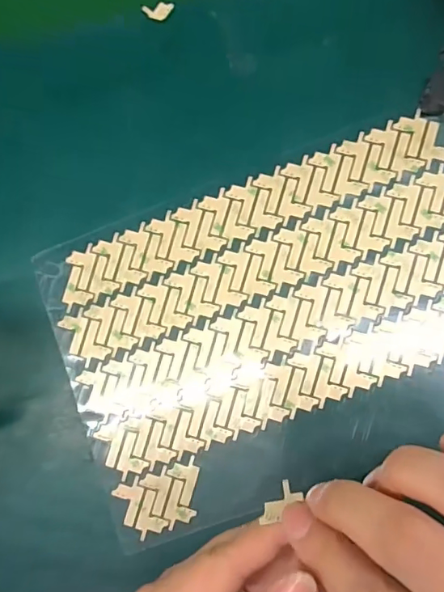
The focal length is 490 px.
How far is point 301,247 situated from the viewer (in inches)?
10.69

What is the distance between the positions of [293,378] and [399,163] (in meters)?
0.131

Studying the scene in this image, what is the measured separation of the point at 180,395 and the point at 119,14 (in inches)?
8.95

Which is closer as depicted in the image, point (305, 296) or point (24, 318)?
point (305, 296)

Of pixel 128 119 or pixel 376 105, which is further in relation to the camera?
pixel 128 119

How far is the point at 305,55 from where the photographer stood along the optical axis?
288 millimetres

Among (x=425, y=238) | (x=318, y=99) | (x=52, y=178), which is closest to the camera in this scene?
(x=425, y=238)

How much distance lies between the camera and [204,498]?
0.264 metres

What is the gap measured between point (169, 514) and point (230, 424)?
2.35 inches

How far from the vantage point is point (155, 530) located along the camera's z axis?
0.871 feet

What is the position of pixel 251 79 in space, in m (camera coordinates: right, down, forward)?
(0.018, -0.121, 0.291)

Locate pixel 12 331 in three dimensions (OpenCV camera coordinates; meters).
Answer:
(-0.121, 0.023, 0.308)

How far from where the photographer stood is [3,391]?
306 millimetres

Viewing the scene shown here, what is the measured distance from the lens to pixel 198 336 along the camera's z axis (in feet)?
0.911

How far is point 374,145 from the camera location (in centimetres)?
27.1

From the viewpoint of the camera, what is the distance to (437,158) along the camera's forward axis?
10.31 inches

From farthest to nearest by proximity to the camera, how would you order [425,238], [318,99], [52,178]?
[52,178] > [318,99] > [425,238]

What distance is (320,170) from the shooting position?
0.276 meters

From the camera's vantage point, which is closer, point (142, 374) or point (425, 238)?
point (425, 238)

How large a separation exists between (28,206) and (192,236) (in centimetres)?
10.2

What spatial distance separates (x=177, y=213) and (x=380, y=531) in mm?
209

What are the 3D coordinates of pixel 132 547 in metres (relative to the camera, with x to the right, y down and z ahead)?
(-0.049, 0.138, 0.269)

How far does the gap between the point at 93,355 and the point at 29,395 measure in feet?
0.154
